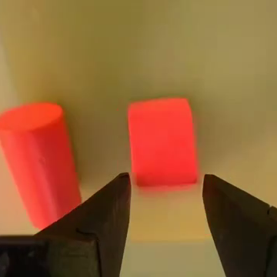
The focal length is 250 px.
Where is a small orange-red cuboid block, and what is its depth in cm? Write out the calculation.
Location: (162, 142)
Edge pixels: (159, 98), (166, 190)
Span in pixels = √((166 - 159)² + (190 - 98)²) = 92 px
Actual span ≈ 4.1 cm
Distance = focal length × actual span / span in pixels = 250 × 4.1 / 92 = 11.1 cm
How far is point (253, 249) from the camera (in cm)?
6.6
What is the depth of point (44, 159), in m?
0.11
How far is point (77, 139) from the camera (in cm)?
13.1
